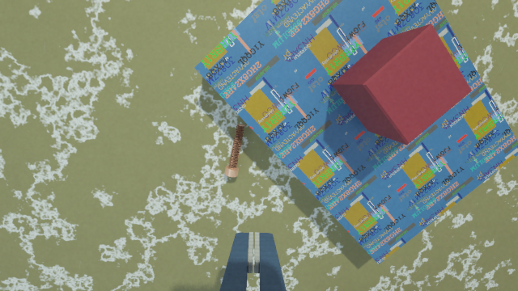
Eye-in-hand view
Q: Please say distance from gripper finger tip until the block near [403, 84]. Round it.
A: Approx. 5 inches.
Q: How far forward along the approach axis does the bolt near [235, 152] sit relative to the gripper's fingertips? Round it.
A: Approx. 4 inches.
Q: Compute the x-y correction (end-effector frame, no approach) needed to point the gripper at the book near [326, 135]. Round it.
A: Right: 2 inches, then up: 1 inch.
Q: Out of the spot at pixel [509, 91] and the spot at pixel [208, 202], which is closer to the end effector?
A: The spot at pixel [208, 202].
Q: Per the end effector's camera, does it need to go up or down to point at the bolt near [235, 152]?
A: Up.
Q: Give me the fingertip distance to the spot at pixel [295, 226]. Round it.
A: Approx. 6 inches.
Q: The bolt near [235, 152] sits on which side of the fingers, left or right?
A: Left.
